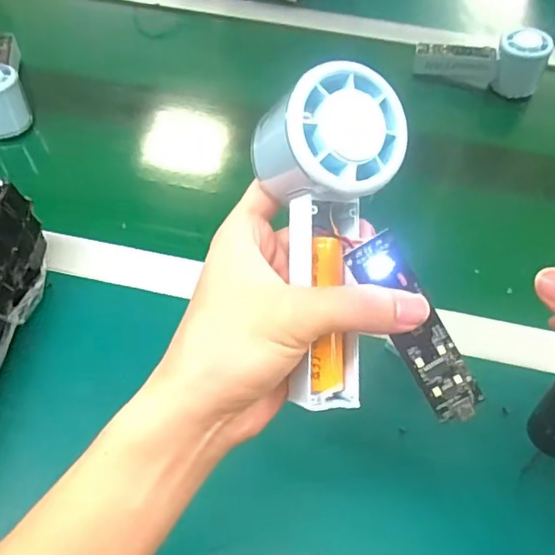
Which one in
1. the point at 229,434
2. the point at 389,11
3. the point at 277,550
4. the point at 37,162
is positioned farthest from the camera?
the point at 389,11

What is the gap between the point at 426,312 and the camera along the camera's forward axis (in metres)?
0.230

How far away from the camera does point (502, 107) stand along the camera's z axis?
27.02 inches

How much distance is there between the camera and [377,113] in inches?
9.43

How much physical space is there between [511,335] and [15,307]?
0.409 metres

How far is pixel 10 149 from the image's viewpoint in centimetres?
62.1

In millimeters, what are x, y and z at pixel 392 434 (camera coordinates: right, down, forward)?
(88, 120, 418)

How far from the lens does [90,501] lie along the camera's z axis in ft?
0.796

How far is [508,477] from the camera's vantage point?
1.336 ft

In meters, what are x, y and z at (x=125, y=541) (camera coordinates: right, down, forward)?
(-0.067, 0.117, 0.241)

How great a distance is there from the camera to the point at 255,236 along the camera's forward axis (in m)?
0.262

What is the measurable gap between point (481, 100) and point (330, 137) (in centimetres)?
53.9

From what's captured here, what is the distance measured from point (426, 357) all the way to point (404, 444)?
0.195 m

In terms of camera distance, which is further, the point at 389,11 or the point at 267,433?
the point at 389,11

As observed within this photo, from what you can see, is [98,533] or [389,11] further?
[389,11]

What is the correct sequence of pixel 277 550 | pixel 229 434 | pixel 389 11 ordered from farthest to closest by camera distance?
pixel 389 11 → pixel 277 550 → pixel 229 434

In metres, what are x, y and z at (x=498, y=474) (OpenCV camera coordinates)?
(0.165, 0.147, 0.408)

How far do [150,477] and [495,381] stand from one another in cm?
31.0

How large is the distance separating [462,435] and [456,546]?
0.254 feet

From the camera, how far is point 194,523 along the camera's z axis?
1.275ft

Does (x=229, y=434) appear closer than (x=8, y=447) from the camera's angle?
Yes

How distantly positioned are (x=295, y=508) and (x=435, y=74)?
53.5 cm

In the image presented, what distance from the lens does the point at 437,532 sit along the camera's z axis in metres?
0.392
